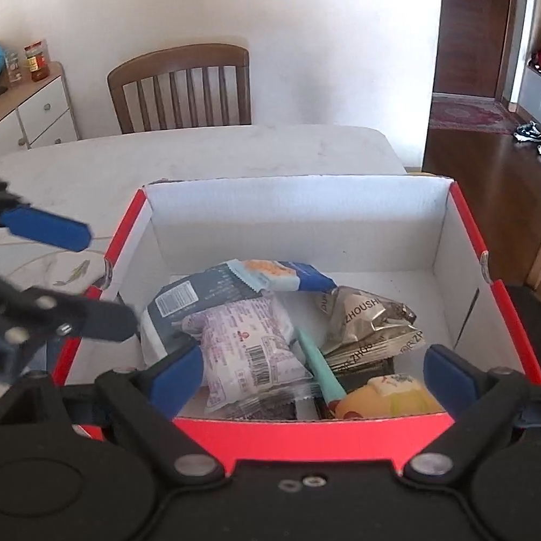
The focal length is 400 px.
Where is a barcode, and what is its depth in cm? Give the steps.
Pixel: (178, 297)
Endpoints: (157, 308), (194, 289)
Apparent span = √((194 − 157)² + (308 − 289)²) = 42 px
Real span ≈ 3.2 cm
Distance = focal length × real span / apparent span = 400 × 3.2 / 42 = 30.5 cm
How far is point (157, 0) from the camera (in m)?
0.98
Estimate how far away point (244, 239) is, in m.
0.37
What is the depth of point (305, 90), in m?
1.23
